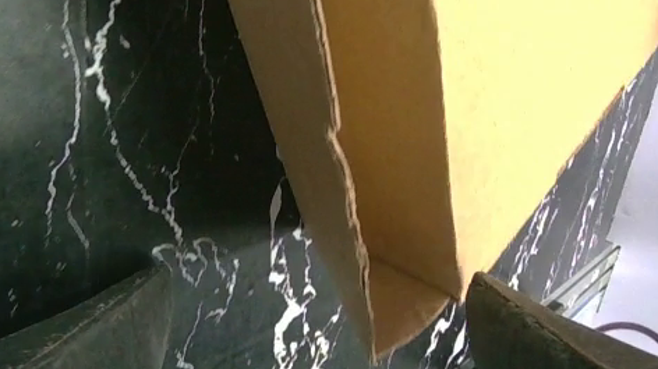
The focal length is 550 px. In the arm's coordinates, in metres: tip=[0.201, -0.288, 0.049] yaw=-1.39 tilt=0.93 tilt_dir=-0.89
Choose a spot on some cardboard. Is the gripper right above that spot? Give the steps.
Cardboard: at (441, 28)
Spot straight below the gripper: (235, 243)
Offset right in the image ~ 0.000 m
Offset up in the image ~ 0.069 m
Image right, in the arm's axes = (cos(yaw), sin(yaw)) = (cos(-1.39), sin(-1.39)) = (0.180, -0.984)
Image up, in the arm's axes = (-sin(yaw), cos(yaw)) = (0.984, 0.180)
Move = offset right * image right + offset up * image up = 0.000 * (0.180, -0.984) + 0.069 * (0.984, 0.180) = (0.068, 0.012) m
Goal = tip + move = (0.201, -0.288) + (0.068, 0.012) = (0.269, -0.276) m
Distance to move = sqrt(0.068**2 + 0.012**2) = 0.069 m
Lined up (within 0.02 m)? 0.069 >= 0.02, so no
